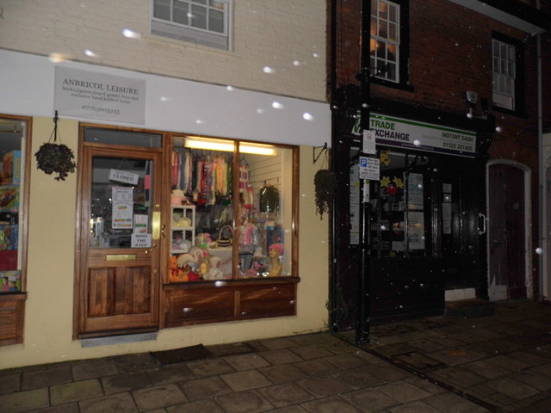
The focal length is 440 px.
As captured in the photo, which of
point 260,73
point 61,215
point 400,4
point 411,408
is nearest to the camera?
point 411,408

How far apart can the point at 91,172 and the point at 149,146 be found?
848 millimetres

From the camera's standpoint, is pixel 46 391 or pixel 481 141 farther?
pixel 481 141

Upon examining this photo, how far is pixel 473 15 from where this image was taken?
9.58m

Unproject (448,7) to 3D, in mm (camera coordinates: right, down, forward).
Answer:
(3603, -4160, 9195)

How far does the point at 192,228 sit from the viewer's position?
6.77 meters

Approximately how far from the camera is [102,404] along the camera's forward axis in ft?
14.2

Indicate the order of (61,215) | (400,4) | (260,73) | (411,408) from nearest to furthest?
(411,408)
(61,215)
(260,73)
(400,4)

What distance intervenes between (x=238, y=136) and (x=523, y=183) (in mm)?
7380

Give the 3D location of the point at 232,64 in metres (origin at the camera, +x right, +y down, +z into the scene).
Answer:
(-0.66, -2.15, 6.69)

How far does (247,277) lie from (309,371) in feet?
6.39

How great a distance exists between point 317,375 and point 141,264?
109 inches

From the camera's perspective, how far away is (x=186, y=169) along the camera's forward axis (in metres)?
6.68

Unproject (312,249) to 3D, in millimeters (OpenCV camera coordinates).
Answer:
(621, 721, 7305)

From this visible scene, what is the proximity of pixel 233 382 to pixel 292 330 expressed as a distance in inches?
85.3

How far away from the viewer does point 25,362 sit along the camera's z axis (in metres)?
5.27

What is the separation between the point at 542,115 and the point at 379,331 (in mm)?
7089

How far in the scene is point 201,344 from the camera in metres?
6.29

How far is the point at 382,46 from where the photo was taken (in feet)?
28.1

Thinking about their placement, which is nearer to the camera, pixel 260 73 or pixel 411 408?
pixel 411 408

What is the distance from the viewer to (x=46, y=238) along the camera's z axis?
5430 millimetres

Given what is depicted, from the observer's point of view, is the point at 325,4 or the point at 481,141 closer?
the point at 325,4

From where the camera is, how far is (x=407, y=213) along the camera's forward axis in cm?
866
